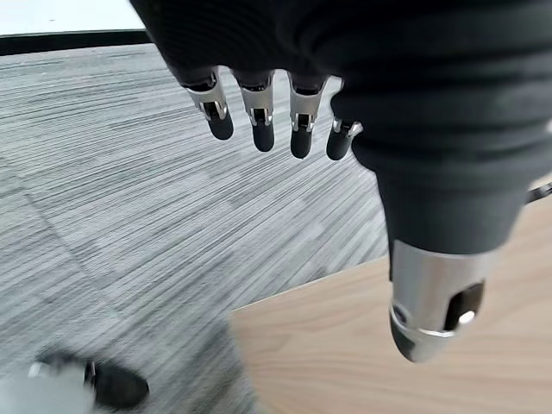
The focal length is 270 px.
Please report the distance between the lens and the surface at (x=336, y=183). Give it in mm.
That's 1036 mm.
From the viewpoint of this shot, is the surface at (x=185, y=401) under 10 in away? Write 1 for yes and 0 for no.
0
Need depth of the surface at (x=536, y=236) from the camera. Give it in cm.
17.2 cm from the camera.
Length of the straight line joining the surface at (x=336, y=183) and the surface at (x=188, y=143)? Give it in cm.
It comes to 56.1 cm.
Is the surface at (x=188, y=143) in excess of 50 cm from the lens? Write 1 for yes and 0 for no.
1
